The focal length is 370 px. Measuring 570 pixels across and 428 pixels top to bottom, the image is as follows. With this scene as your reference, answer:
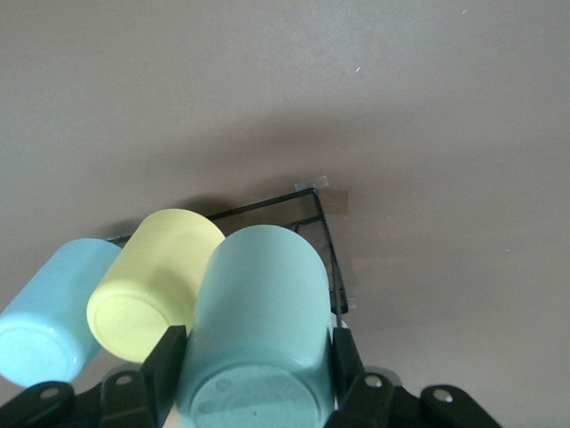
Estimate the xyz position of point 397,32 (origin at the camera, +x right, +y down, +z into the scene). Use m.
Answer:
(0.090, -0.144, 0.289)

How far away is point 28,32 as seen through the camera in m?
0.305

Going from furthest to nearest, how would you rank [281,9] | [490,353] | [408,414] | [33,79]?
[490,353]
[33,79]
[281,9]
[408,414]

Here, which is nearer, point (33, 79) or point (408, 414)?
point (408, 414)

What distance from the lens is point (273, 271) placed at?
16.8cm

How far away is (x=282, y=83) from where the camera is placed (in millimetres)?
308

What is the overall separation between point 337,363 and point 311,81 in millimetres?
240

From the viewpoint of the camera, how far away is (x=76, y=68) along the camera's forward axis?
1.027ft

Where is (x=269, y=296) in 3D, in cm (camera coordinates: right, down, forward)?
(-0.6, 3.4, 15.1)

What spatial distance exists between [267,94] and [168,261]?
0.552ft

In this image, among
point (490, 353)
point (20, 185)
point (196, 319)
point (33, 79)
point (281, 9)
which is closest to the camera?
point (196, 319)

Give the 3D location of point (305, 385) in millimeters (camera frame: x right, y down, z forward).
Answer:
(7, 58, 125)

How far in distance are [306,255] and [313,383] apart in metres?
0.076

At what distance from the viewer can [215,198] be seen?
1.136ft

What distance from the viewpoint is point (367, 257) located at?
359 millimetres

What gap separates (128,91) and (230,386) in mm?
279

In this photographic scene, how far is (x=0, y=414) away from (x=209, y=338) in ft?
0.202

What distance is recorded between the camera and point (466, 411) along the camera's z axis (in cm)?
9.8

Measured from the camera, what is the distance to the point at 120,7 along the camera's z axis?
29.4 centimetres

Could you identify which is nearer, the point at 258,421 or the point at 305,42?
the point at 258,421

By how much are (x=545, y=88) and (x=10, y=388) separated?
645 mm

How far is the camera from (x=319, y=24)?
29.1 centimetres

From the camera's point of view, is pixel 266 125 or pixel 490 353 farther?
pixel 490 353
